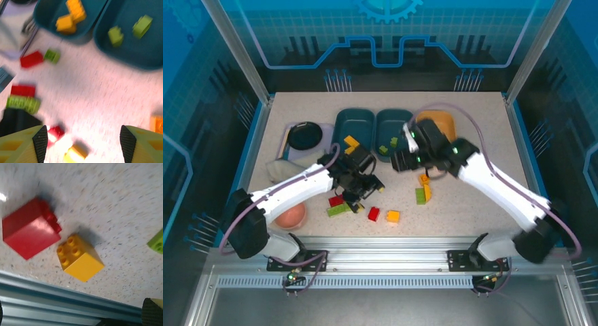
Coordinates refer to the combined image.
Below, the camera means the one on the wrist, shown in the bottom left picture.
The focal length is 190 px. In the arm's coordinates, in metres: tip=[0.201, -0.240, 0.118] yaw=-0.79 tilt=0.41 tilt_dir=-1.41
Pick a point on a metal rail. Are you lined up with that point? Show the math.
Metal rail: pixel (12, 282)
Where the gripper would land: (41, 224)
Error right in the image ≈ -0.043 m
Error up in the image ≈ -0.111 m
Image right, in the arm's axes = (cos(yaw), sin(yaw)) = (cos(-0.79), sin(-0.79)) = (0.704, -0.710)
Image up, in the arm's axes = (-sin(yaw), cos(yaw)) = (0.710, 0.704)
Move = error right × image right + error up × image up = -0.043 × (0.704, -0.710) + (-0.111) × (0.710, 0.704) = (-0.109, -0.048) m
Goal = tip + move = (0.201, -0.240) + (-0.109, -0.048) = (0.092, -0.288) m
Length of the move = √((-0.109)² + (-0.048)²) = 0.119 m
Lined up (within 0.02 m)? 0.119 ≥ 0.02, so no
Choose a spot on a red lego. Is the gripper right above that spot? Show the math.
Red lego: pixel (31, 233)
Where the gripper would land: (41, 224)
Error right in the image ≈ -0.009 m
Error up in the image ≈ -0.006 m
Image right, in the arm's axes = (cos(yaw), sin(yaw)) = (cos(-0.79), sin(-0.79)) = (0.704, -0.710)
Image up, in the arm's axes = (-sin(yaw), cos(yaw)) = (0.710, 0.704)
Move = error right × image right + error up × image up = -0.009 × (0.704, -0.710) + (-0.006) × (0.710, 0.704) = (-0.011, 0.002) m
Goal = tip + move = (0.201, -0.240) + (-0.011, 0.002) = (0.190, -0.238) m
Length of the move = √((-0.011)² + 0.002²) = 0.011 m
Lined up (within 0.02 m)? 0.011 < 0.02, so yes
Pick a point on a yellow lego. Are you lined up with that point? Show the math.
Yellow lego: pixel (79, 258)
Where the gripper would land: (41, 224)
Error right in the image ≈ 0.033 m
Error up in the image ≈ -0.049 m
Image right, in the arm's axes = (cos(yaw), sin(yaw)) = (cos(-0.79), sin(-0.79)) = (0.704, -0.710)
Image up, in the arm's axes = (-sin(yaw), cos(yaw)) = (0.710, 0.704)
Move = error right × image right + error up × image up = 0.033 × (0.704, -0.710) + (-0.049) × (0.710, 0.704) = (-0.012, -0.058) m
Goal = tip + move = (0.201, -0.240) + (-0.012, -0.058) = (0.189, -0.298) m
Length of the move = √((-0.012)² + (-0.058)²) = 0.059 m
Lined up (within 0.02 m)? 0.059 ≥ 0.02, so no
